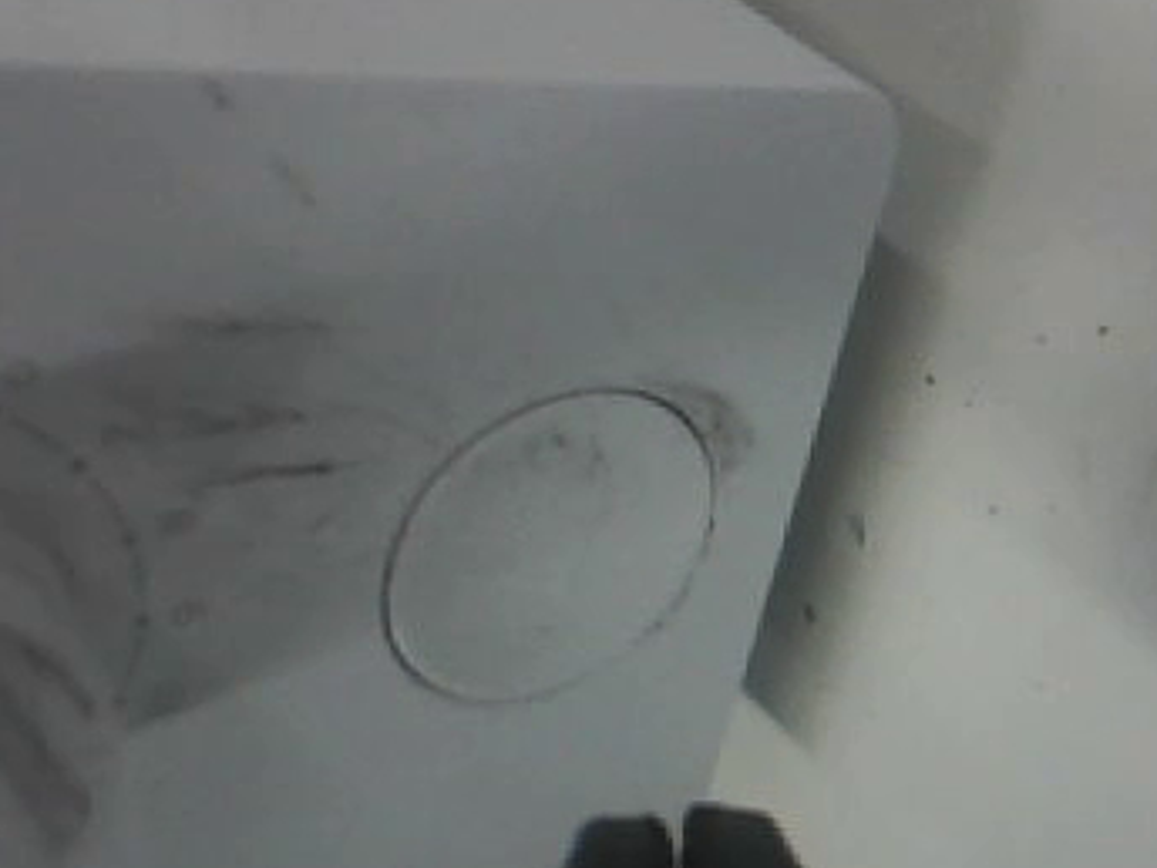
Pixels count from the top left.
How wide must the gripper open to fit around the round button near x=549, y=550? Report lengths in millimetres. 35 millimetres
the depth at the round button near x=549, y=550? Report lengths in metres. 0.159 metres
